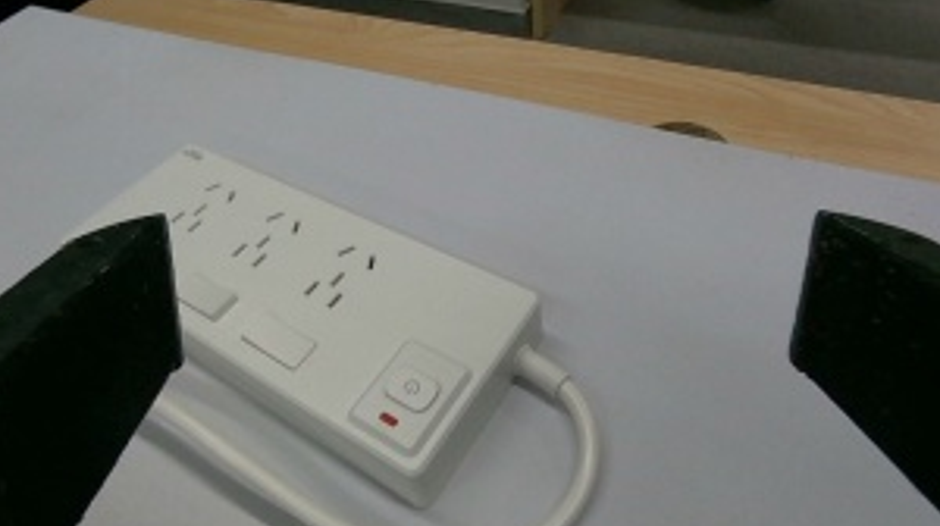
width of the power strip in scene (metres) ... 0.087
